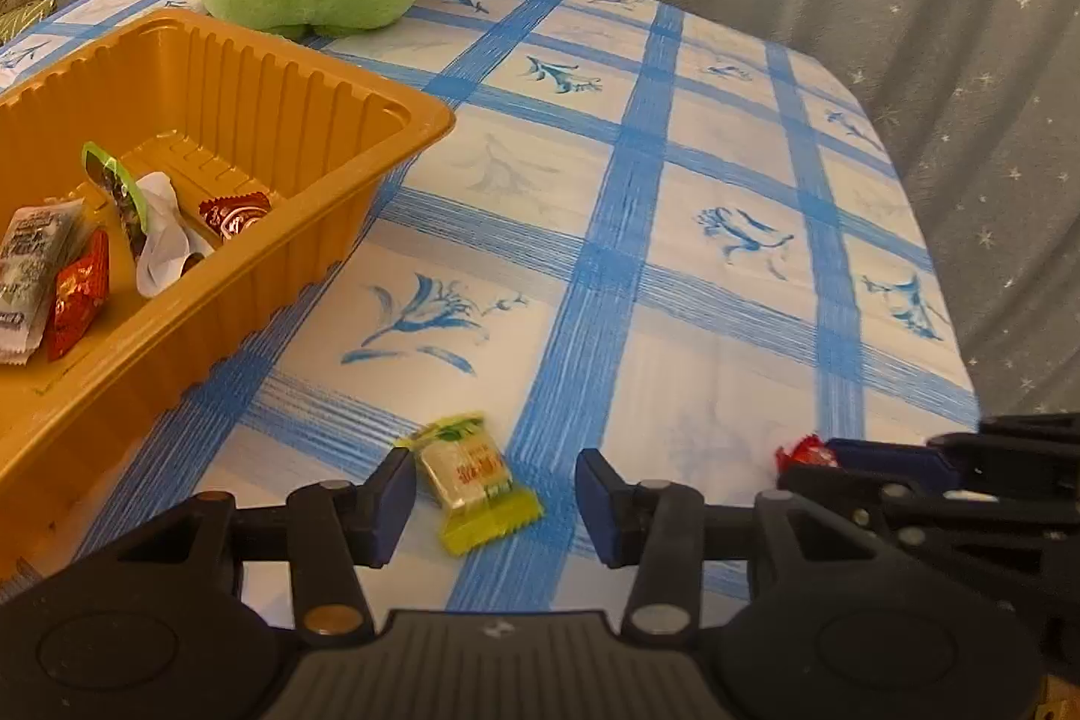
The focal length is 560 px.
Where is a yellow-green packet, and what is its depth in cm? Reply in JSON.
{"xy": [460, 459], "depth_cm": 16.6}
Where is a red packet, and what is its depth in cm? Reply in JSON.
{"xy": [82, 284], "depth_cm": 16.8}
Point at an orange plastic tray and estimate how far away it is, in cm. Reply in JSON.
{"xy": [227, 108], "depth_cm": 23.6}
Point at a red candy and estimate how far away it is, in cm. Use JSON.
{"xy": [810, 450], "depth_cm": 17.3}
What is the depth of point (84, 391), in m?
0.10
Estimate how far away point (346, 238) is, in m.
0.21
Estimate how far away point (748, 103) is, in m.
0.37
